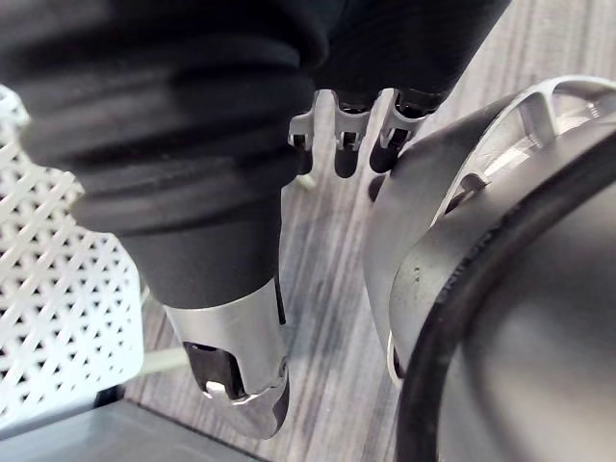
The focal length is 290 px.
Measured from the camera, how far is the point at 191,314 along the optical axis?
0.217 feet

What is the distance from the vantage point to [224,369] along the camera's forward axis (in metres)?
0.074

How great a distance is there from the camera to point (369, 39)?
6.3 centimetres

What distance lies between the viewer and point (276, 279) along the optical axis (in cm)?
7.6

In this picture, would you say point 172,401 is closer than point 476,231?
No

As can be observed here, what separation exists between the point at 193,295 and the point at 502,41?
739mm

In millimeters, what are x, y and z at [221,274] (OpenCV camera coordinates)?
(-16, 7, 61)

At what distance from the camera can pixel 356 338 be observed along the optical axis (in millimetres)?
548

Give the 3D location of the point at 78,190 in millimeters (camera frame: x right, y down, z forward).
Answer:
(-120, -29, 158)

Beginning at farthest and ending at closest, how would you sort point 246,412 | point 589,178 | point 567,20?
1. point 567,20
2. point 246,412
3. point 589,178

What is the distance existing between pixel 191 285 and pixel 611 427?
0.076 metres

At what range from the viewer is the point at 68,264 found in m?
0.150

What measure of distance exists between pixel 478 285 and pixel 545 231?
1.7 cm

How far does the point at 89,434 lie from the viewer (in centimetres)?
55.2

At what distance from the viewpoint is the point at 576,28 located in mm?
509

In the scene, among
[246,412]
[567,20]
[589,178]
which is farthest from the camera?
[567,20]

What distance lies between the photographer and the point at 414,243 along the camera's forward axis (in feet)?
0.339

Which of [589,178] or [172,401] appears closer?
[589,178]

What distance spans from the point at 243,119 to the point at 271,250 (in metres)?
0.030

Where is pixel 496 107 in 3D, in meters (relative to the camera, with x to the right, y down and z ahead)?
(0.066, -0.046, 0.098)

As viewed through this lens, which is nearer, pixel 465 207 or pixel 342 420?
pixel 465 207

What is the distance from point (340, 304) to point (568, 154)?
20.11 inches

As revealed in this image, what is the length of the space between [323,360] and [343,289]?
0.461 feet
